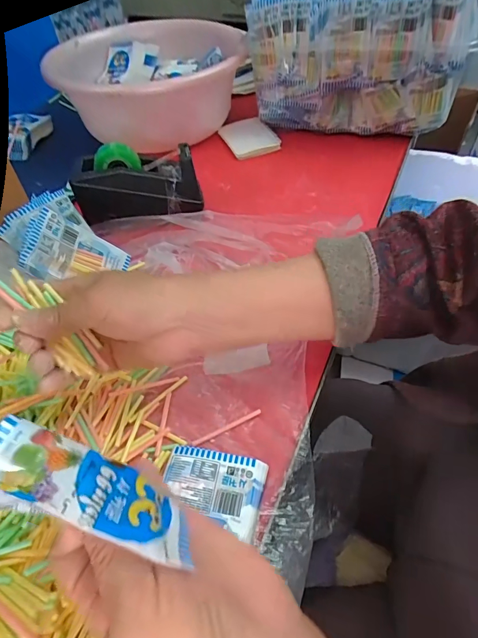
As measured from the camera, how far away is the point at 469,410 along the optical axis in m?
0.337

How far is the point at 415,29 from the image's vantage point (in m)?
0.553

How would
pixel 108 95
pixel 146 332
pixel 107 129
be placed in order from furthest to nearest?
pixel 107 129, pixel 108 95, pixel 146 332

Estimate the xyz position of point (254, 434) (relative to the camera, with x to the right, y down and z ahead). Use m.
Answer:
(0.013, 0.095, 0.315)

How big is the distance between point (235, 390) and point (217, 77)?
0.478 metres

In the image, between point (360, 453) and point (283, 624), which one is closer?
point (283, 624)

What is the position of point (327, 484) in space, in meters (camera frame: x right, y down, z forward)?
(0.080, 0.149, 0.345)

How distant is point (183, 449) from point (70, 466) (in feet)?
0.433

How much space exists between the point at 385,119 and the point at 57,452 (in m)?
0.682

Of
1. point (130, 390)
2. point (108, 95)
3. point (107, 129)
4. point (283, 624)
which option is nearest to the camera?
point (283, 624)

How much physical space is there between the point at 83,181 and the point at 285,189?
27.8cm

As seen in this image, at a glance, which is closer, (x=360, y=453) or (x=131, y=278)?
(x=131, y=278)

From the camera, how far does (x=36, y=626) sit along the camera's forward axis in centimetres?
21.6

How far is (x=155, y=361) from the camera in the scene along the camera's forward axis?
26.7cm

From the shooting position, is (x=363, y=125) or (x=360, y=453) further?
(x=363, y=125)

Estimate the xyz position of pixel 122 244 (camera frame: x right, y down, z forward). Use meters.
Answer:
(-0.144, -0.092, 0.469)

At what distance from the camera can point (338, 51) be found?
55.4 cm

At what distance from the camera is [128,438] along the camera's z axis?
1.032ft

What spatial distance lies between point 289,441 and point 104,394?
0.167 meters

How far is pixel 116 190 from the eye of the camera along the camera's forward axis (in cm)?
45.8

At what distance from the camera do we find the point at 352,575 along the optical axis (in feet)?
1.327

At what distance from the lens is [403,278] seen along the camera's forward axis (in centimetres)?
27.3

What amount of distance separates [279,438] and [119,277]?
0.174 m
